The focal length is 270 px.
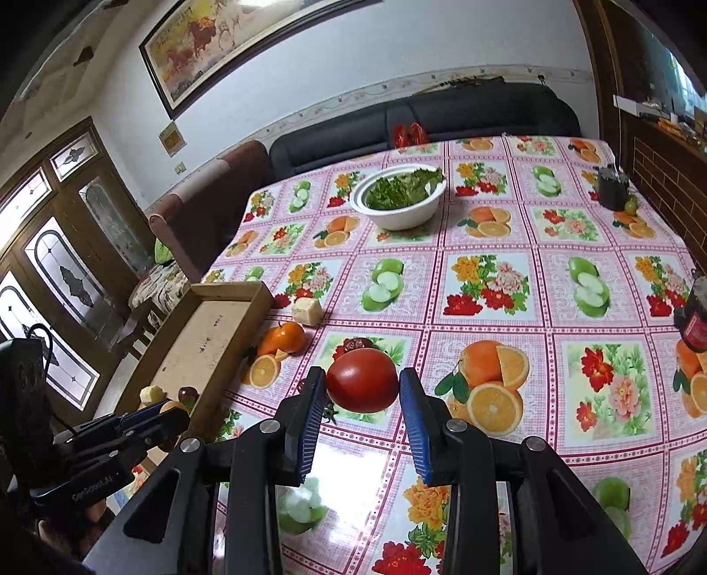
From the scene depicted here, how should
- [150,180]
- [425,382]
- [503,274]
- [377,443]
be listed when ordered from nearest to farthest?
[377,443] → [425,382] → [503,274] → [150,180]

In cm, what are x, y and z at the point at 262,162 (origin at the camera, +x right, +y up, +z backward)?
(-69.5, 100.0, -164.8)

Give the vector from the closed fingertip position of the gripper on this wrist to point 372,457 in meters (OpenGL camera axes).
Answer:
(0.008, -0.088, -0.069)

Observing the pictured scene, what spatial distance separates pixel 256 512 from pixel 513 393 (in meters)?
0.212

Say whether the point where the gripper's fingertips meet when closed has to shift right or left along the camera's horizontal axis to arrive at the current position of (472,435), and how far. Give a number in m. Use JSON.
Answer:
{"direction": "right", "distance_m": 0.033}

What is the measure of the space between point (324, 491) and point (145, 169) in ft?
11.095

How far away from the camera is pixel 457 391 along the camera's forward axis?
0.214 meters

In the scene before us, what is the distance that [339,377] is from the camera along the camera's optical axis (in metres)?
0.121

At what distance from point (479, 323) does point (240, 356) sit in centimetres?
28.5

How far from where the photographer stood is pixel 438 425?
0.263 ft

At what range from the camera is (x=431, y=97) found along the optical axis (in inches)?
43.75

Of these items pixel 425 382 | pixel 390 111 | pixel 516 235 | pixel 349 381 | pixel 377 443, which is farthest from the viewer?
pixel 390 111

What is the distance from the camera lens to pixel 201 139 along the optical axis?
170.6cm

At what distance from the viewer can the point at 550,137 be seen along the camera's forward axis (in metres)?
0.388

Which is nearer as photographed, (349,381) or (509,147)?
(349,381)

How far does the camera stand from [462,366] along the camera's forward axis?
0.227 metres

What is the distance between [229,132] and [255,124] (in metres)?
0.259

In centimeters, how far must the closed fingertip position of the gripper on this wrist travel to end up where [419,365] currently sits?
12.9

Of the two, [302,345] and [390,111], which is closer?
[302,345]

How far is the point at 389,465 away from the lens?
0.189m

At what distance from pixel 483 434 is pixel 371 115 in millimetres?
1604

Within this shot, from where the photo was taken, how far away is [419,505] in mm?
158

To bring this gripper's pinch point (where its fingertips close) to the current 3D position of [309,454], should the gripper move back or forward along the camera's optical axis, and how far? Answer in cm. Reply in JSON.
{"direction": "back", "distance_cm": 5.1}

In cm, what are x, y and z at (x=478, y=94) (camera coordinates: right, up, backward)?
(61.1, 108.8, -99.7)

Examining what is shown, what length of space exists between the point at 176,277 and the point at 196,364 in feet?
5.982

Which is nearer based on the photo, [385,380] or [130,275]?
[385,380]

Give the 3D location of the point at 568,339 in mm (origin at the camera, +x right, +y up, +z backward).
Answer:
(193, -33, -199)
